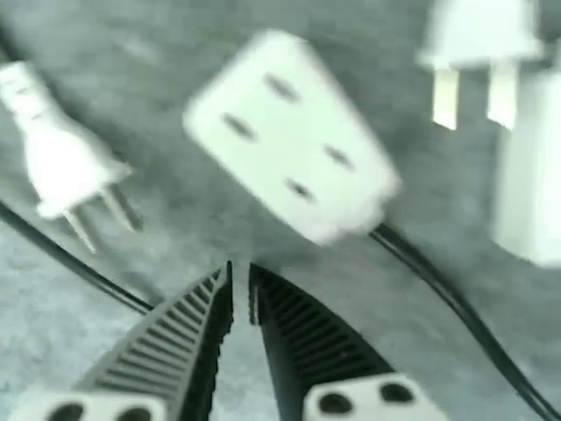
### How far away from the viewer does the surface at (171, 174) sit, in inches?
Somewhere near 4.2 inches.

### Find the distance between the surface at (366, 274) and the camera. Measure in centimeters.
About 12.2 centimeters from the camera.

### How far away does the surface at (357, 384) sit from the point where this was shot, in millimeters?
Roughly 71 millimeters.

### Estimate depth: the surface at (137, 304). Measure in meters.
Maybe 0.124 meters.

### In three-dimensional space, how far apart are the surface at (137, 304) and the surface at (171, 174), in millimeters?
Straight line: 45 millimeters.

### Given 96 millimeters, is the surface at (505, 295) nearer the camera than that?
No.

